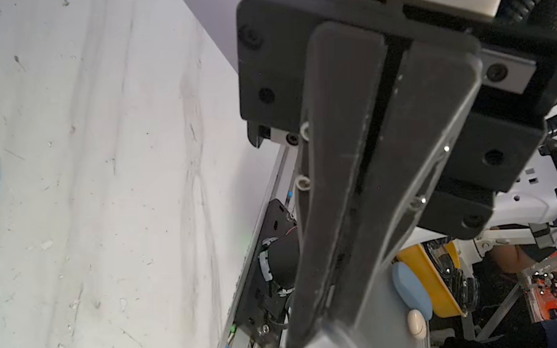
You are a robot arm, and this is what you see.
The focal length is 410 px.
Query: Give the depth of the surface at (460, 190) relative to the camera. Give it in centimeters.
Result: About 14.9 centimeters.
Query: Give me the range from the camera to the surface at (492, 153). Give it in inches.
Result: About 5.8 inches.
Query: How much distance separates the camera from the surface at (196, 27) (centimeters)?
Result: About 61.7 centimeters.
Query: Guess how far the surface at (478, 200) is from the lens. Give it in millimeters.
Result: About 148 millimeters.
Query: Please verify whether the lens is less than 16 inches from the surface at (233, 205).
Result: No.
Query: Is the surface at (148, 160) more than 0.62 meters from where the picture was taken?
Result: No.
